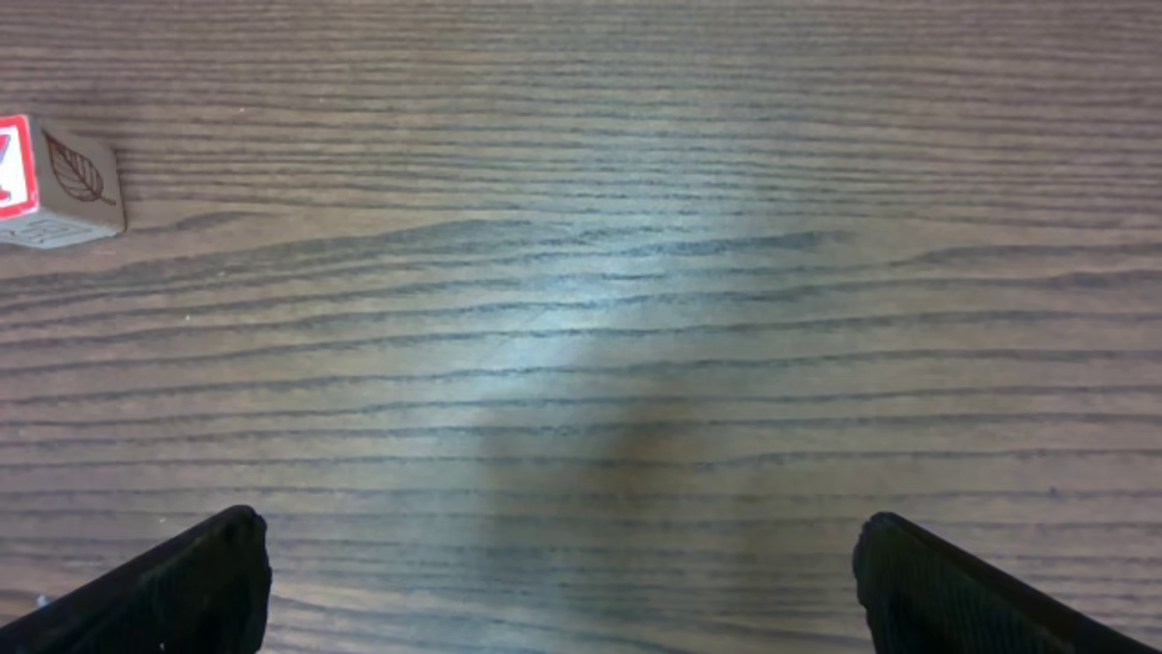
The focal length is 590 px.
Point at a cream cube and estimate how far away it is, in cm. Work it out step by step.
Pixel: (62, 209)
Opposite edges: (62, 129), (62, 246)
Apparent size = 246 - 129 = 117 px
Physical size ≈ 3.7 cm
Distance from the camera = focal length * physical size / apparent size = 590 * 3.7 / 117 = 18.7 cm
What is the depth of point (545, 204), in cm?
18.6
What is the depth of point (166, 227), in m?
0.195
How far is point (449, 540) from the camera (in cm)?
18.4
